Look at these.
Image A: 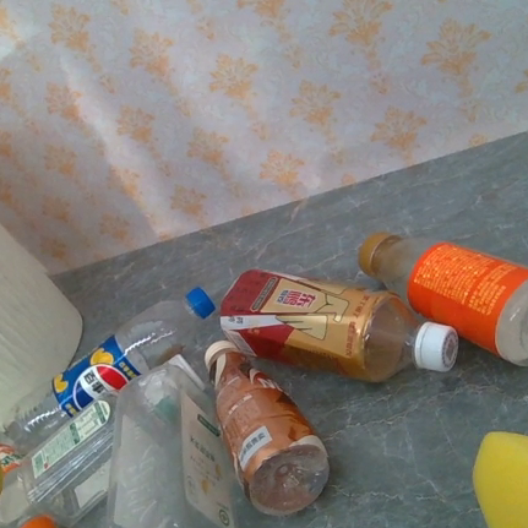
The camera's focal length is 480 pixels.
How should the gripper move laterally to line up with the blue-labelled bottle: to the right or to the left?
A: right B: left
B: left
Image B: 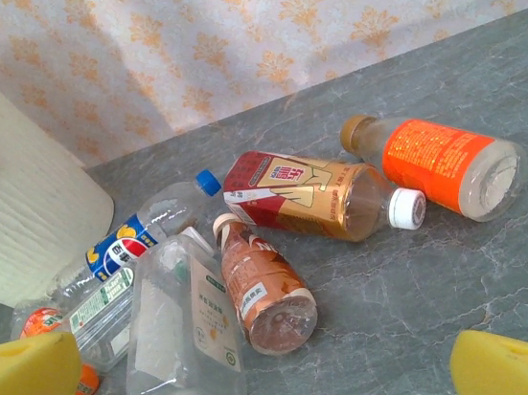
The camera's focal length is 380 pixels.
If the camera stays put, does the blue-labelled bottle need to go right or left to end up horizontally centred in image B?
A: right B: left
A: right
